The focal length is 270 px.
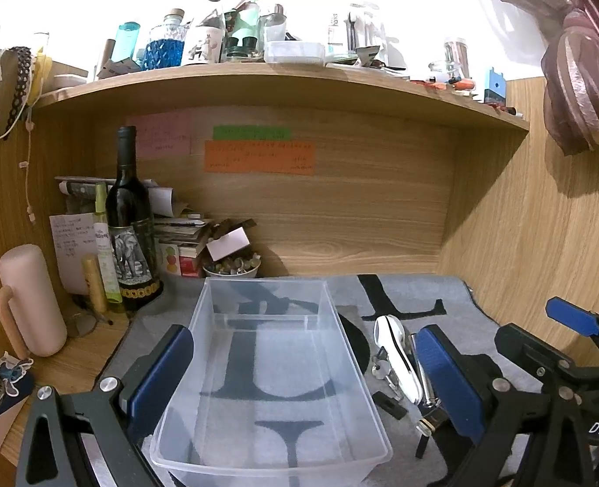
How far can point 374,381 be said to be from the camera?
0.284 meters

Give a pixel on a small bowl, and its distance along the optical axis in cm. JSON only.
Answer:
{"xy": [230, 268], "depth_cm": 44.8}

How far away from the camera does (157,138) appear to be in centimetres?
44.8

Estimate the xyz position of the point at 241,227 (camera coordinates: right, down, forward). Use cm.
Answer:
(-10.3, -3.0, 47.3)

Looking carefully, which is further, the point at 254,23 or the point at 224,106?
the point at 224,106

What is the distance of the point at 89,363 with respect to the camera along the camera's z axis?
0.837 ft

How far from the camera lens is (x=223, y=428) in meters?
0.208

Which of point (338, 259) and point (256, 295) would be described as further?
point (338, 259)

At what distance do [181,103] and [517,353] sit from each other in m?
0.529

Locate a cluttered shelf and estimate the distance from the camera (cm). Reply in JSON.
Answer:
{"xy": [260, 82], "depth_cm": 28.1}

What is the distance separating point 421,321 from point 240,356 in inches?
11.50

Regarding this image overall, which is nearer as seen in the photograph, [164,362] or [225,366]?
[164,362]

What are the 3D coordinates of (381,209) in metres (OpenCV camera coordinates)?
(0.171, -0.072, 0.540)

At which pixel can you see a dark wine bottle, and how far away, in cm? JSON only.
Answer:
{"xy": [129, 226], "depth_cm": 30.7}

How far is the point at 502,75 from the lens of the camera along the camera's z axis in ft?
1.001

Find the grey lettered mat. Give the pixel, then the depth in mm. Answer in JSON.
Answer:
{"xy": [397, 296], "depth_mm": 471}

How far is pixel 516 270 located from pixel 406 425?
312 millimetres

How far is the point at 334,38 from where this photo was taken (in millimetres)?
382

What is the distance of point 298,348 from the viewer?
33.6cm

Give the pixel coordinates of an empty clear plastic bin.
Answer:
(270, 375)

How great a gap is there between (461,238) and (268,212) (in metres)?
0.407

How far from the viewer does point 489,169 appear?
39.9 centimetres

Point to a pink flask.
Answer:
[31, 300]
